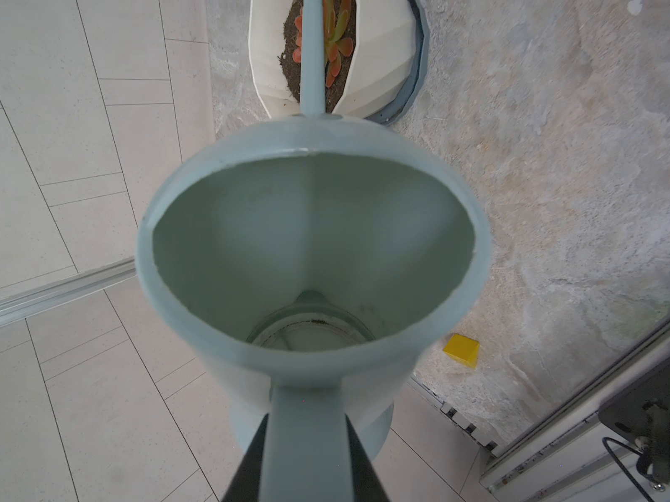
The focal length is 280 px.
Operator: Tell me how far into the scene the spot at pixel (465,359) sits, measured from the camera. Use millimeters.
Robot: About 344 mm.
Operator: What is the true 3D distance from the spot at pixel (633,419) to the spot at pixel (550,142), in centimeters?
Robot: Around 24.3 cm.
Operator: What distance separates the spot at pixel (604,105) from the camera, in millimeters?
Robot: It's 240 mm away.
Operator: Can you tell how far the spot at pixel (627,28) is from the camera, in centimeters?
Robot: The spot at pixel (627,28) sits about 22.3 cm away.
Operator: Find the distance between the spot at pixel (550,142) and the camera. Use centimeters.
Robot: Approximately 26.5 cm.
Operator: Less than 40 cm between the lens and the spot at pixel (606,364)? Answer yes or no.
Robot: Yes
